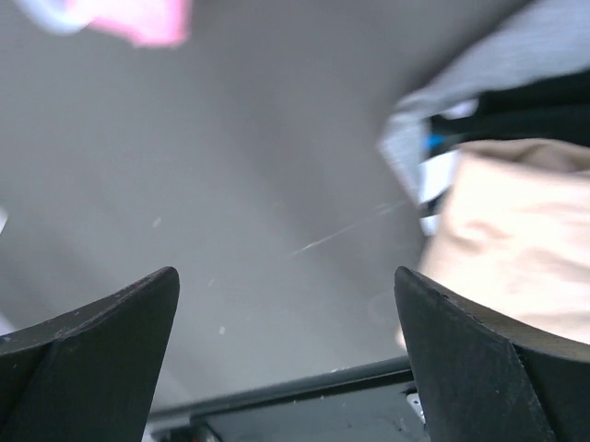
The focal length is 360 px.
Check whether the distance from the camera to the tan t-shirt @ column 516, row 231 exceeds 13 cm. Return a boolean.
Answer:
True
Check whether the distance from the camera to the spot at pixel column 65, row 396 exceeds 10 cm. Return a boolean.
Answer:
False
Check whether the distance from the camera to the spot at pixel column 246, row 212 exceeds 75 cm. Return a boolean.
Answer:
False
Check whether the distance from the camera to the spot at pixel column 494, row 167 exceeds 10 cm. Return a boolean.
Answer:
True
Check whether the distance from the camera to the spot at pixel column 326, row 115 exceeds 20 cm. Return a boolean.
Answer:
True
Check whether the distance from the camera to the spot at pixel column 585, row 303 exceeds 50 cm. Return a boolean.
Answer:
False
